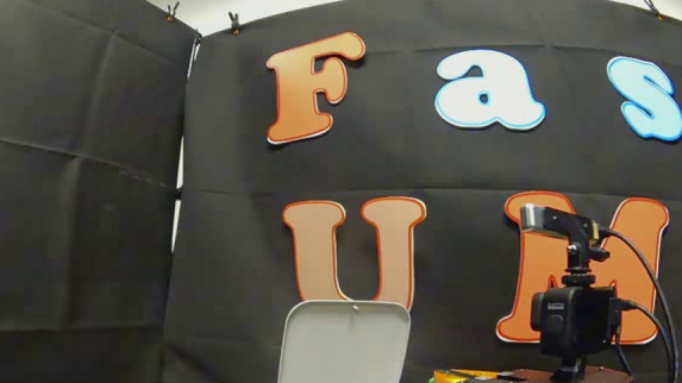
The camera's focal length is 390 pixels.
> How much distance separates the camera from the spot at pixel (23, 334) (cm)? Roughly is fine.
~49 cm
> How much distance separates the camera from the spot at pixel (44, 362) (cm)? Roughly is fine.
~52 cm
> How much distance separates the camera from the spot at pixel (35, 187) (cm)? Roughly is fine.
~59 cm
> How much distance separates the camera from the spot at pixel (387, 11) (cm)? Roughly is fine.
~101 cm
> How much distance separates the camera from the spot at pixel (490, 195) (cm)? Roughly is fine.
~77 cm
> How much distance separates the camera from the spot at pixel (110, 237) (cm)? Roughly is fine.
~76 cm
